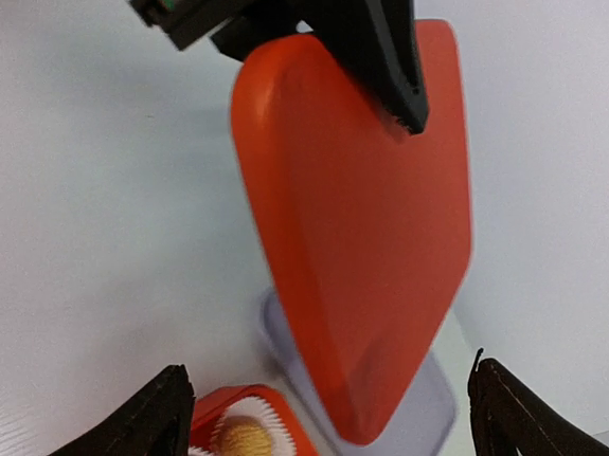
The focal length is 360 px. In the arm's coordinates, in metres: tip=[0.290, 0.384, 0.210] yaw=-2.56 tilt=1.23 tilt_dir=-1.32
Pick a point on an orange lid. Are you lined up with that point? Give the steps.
Orange lid: at (361, 206)
Spot straight below the gripper: (139, 401)
Gap right in the picture ~ 0.001 m
Gap up in the picture ~ 0.054 m
Picture right, in the arm's axes = (cos(yaw), sin(yaw)) = (cos(-2.56), sin(-2.56)) = (-0.836, -0.549)
Picture up, in the arm's axes = (-sin(yaw), cos(yaw)) = (0.549, -0.836)
Move = gap right * picture right + gap up * picture up = 0.001 * (-0.836, -0.549) + 0.054 * (0.549, -0.836) = (0.029, -0.046) m
Goal = tip + move = (0.290, 0.384) + (0.029, -0.046) = (0.319, 0.338) m
Length of the move = sqrt(0.029**2 + (-0.046)**2) = 0.054 m
Lined up (within 0.02 m)? 0.054 >= 0.02, so no
